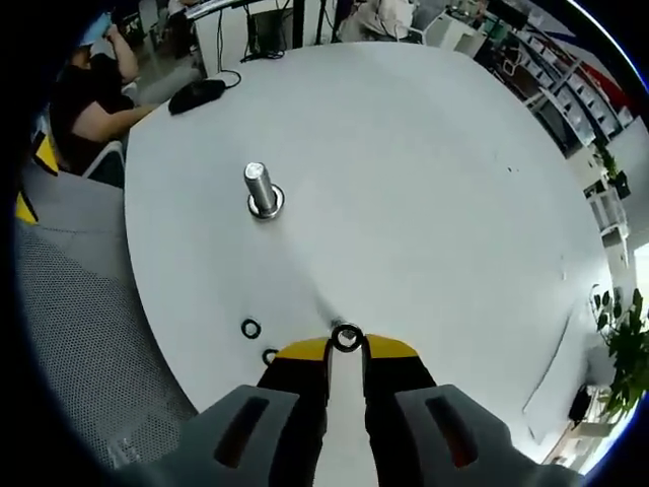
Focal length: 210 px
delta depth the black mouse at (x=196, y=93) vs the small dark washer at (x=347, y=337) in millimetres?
approx. 107 millimeters

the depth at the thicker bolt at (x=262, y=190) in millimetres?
approx. 163 millimeters

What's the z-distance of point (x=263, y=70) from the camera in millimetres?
approx. 294 millimeters

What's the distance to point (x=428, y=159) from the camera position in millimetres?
approx. 258 millimeters

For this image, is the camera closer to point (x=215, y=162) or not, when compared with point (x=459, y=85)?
yes

